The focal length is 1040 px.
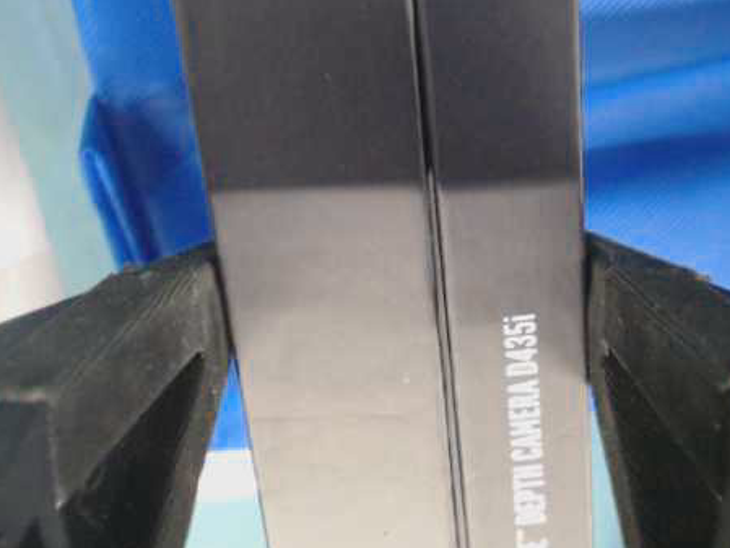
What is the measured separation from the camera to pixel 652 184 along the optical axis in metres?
0.232

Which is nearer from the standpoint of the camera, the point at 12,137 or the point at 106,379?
the point at 106,379

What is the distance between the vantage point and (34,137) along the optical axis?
17.8 centimetres

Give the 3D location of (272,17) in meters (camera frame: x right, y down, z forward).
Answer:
(-0.011, -0.031, 0.124)

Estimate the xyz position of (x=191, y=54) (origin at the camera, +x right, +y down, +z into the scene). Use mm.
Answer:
(-21, -27, 127)

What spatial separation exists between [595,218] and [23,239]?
0.127 metres

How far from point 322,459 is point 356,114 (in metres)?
0.057

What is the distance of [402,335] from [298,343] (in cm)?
1.5

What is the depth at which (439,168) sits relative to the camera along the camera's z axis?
0.135m

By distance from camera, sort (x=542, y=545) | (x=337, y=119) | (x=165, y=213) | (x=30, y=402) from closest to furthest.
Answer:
(x=30, y=402) < (x=337, y=119) < (x=542, y=545) < (x=165, y=213)

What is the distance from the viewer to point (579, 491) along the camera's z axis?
6.38 inches

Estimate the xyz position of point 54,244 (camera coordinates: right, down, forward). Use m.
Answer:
(-0.054, -0.005, 0.182)

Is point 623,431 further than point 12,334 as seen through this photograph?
Yes

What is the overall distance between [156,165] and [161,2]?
0.034m

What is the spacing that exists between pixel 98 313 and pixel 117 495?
24 millimetres

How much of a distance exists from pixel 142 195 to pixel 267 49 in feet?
0.317

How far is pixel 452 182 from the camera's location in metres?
0.136

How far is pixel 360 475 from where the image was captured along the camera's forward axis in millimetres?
162

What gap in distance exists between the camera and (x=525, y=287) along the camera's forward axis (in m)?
0.145

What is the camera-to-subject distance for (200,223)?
0.225m

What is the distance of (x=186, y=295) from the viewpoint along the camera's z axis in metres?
0.137

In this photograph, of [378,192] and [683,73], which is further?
[683,73]

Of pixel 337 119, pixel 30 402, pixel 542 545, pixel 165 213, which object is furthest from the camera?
pixel 165 213
